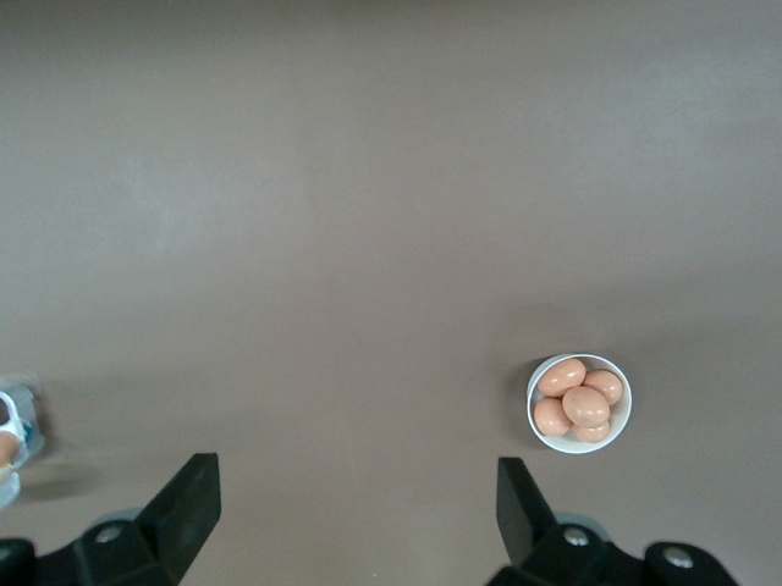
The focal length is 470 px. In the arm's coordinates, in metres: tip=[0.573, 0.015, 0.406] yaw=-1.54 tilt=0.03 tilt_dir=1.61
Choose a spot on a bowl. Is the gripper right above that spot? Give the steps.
Bowl: pixel (568, 444)
Where the gripper would land: (391, 305)
Error right in the image ≈ 0.202 m
Error up in the image ≈ -0.157 m
Image right, in the arm's axes = (cos(yaw), sin(yaw)) = (cos(-1.54), sin(-1.54)) = (0.031, -1.000)
Image up, in the arm's axes = (-sin(yaw), cos(yaw)) = (1.000, 0.031)
Move = error right · image right + error up · image up = 0.202 · (0.031, -1.000) + (-0.157) · (1.000, 0.031) = (-0.151, -0.207) m
Goal = tip + move = (0.573, 0.015) + (-0.151, -0.207) = (0.422, -0.192) m
Distance to move = √((-0.151)² + (-0.207)²) = 0.256 m
Lined up (within 0.02 m)? 0.256 ≥ 0.02, so no
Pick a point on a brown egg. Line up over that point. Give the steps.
Brown egg: pixel (566, 375)
Where the gripper would land: (391, 305)
Error right in the image ≈ 0.198 m
Error up in the image ≈ -0.076 m
Image right, in the arm's axes = (cos(yaw), sin(yaw)) = (cos(-1.54), sin(-1.54)) = (0.031, -1.000)
Image up, in the arm's axes = (-sin(yaw), cos(yaw)) = (1.000, 0.031)
Move = error right · image right + error up · image up = 0.198 · (0.031, -1.000) + (-0.076) · (1.000, 0.031) = (-0.070, -0.200) m
Goal = tip + move = (0.573, 0.015) + (-0.070, -0.200) = (0.503, -0.185) m
Distance to move = √((-0.070)² + (-0.200)²) = 0.212 m
Already lined up (within 0.02 m)? 0.212 ≥ 0.02, so no
